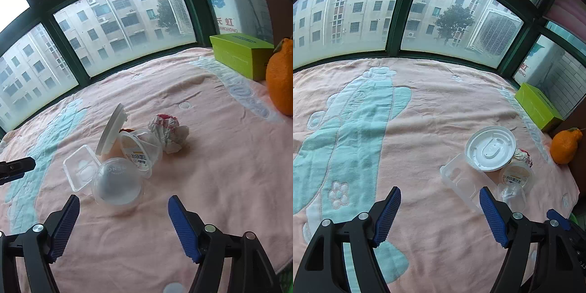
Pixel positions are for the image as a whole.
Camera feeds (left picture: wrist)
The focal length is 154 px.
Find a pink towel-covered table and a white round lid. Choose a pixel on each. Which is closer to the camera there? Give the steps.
Pink towel-covered table: at (222, 184), depth ≈ 15.5 cm
White round lid: at (110, 130), depth ≈ 21.1 cm
Depths: 15.5 < 21.1
Closer: pink towel-covered table
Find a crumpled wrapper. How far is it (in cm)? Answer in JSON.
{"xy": [168, 133], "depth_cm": 19.5}
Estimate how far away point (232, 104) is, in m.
0.23
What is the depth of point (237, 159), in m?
0.16
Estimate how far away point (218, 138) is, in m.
0.20
